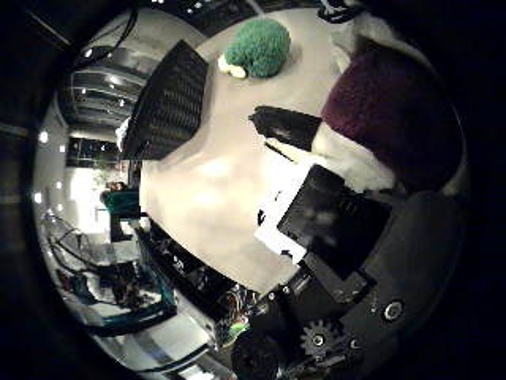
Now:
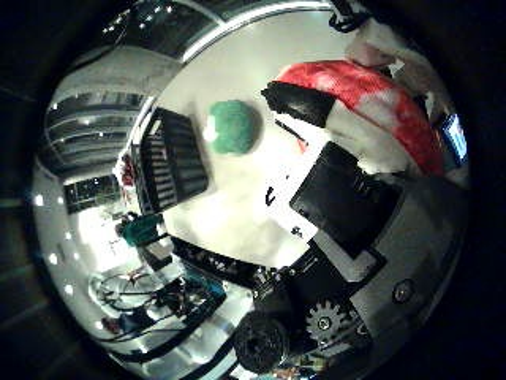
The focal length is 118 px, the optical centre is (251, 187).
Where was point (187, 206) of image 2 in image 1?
[163, 168]
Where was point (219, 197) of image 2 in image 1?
[205, 148]
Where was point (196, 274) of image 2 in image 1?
[151, 268]
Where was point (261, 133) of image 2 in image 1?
[298, 64]
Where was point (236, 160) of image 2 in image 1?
[251, 92]
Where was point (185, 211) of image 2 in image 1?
[160, 175]
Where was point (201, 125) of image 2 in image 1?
[218, 68]
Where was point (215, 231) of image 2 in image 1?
[184, 209]
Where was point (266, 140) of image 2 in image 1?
[304, 70]
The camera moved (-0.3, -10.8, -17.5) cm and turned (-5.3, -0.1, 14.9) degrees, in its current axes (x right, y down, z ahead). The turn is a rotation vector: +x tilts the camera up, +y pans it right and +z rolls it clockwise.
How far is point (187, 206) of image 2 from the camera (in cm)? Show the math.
Match in image 1: (163, 168)
Lens distortion: too large to triangulate
Estimated depth ≈ 51.1 cm
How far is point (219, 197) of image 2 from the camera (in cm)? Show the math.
Match in image 1: (205, 148)
Lens distortion: small
Corrected for the turn = (205, 148) rotated by (5.3, 0.1, -14.9) degrees = (194, 149)
Shift in y = 149 − 197 = -48 px
Pixels from centre = 149 − 187 = -38 px
Depth = (focal length × move down − pixels from centre × move ahead) / shift = (118 × (-10.8) − (-38) × (-17.5)) / (-48) = (-1274.4 − 665) / (-48) = -1939.4 / (-48) = 40.4 cm
